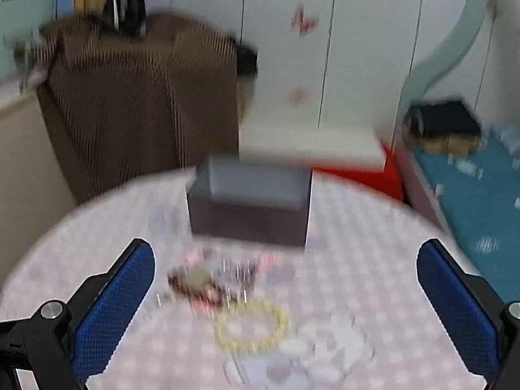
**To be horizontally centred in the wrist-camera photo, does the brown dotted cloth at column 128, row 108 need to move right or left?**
right

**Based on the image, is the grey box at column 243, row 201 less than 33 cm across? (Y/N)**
Y

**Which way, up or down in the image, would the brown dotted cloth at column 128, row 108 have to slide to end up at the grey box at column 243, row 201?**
down

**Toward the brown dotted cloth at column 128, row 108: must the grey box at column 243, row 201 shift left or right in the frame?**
left

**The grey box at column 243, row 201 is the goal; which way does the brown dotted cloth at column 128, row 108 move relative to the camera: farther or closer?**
closer

